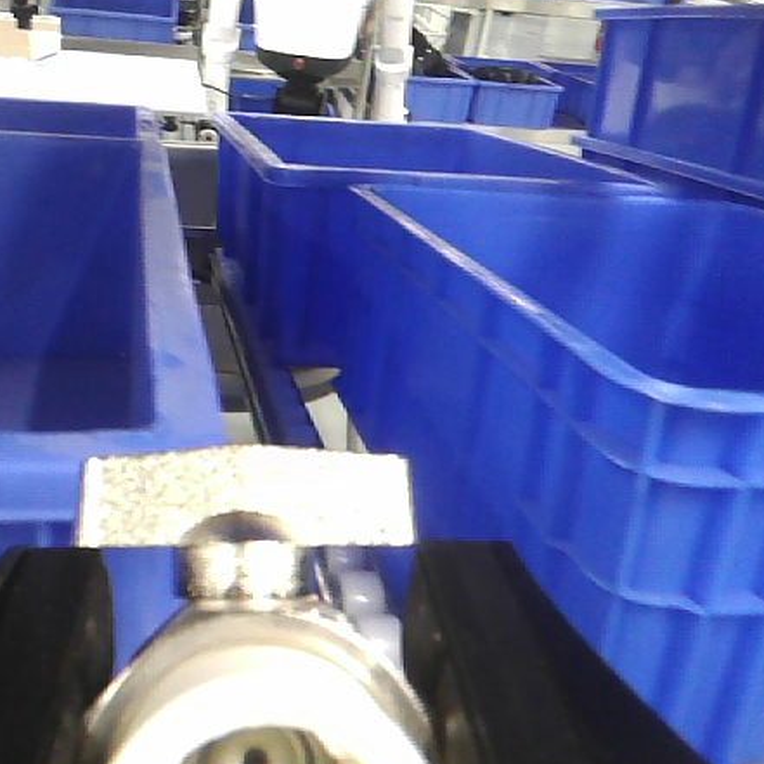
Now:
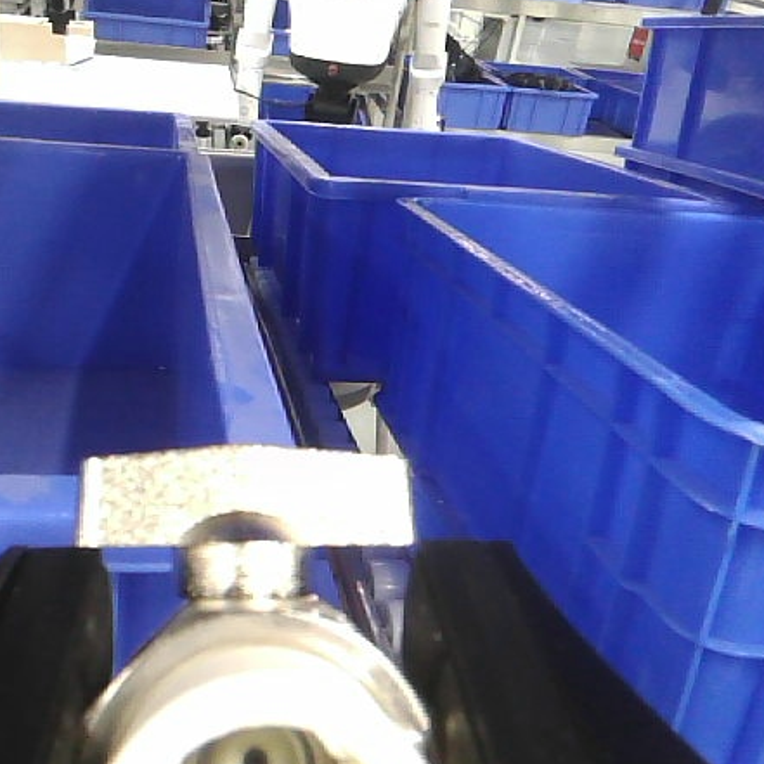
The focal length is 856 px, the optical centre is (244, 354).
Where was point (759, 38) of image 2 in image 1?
[707, 28]
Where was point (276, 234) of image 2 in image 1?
[239, 225]
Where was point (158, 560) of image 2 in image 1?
hidden
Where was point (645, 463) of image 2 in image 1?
[567, 426]
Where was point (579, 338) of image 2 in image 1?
[510, 311]
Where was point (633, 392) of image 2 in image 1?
[555, 359]
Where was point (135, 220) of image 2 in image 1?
[94, 209]
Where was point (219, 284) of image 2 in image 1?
[163, 267]
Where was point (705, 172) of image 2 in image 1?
[657, 159]
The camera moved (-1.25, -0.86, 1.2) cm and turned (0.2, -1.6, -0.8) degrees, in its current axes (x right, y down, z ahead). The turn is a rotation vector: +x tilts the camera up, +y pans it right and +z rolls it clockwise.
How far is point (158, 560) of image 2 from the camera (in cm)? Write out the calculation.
Match in image 1: hidden, so can't triangulate
Depth by eye ~ 18.8 cm
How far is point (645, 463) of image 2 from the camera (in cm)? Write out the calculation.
Match in image 1: (567, 426)
Lens distortion: small
Without the rotation = (567, 426) rotated by (-0.2, 1.6, 0.8) degrees = (594, 435)
Parallax in x = 594 - 645 = -51 px
Pixels from centre = 594 - 244 = 350 px
Depth = (focal length * move right - pixels from centre * move ahead) / parallax = (856 * (-1.25) - 350 * 1.2) / (-51) = (-1070 - 420) / (-51) = -1490 / (-51) = 29.2 cm
